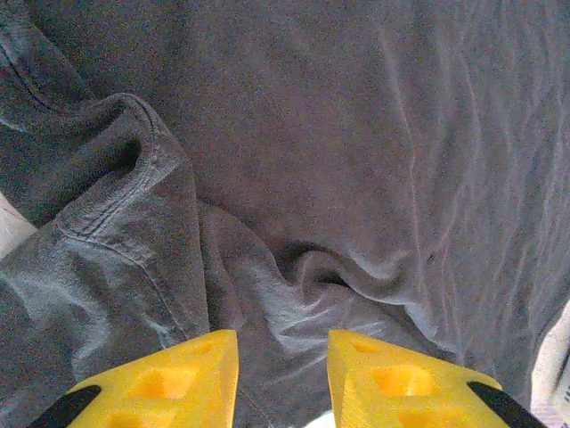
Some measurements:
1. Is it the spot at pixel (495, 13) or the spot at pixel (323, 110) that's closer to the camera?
spot at pixel (323, 110)
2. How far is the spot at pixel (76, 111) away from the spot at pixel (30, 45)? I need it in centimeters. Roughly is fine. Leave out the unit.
2
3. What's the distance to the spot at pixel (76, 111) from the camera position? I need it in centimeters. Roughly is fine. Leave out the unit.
12
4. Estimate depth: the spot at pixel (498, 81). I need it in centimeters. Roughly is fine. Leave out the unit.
26
